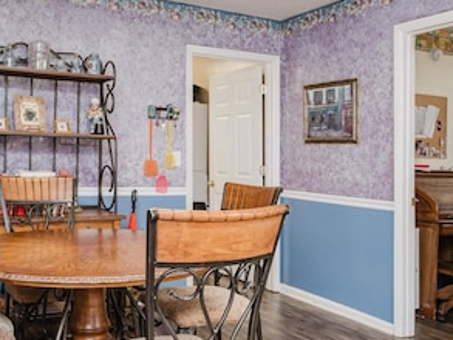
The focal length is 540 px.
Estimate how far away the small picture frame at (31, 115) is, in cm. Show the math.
Opposite edges: (29, 95), (29, 131)
Real size ≈ 25.1 cm
Size in pixels = 131 − 95 = 36 px
Distance from the camera = focal length × real size / size in pixels = 540 × 25.1 / 36 = 376.5 cm
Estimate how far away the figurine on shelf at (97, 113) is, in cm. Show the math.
Opposite edges: (94, 97), (97, 134)
Real size ≈ 27.2 cm
Size in pixels = √((97 − 94)² + (134 − 97)²) = 37 px
Distance from the camera = focal length × real size / size in pixels = 540 × 27.2 / 37 = 397.0 cm
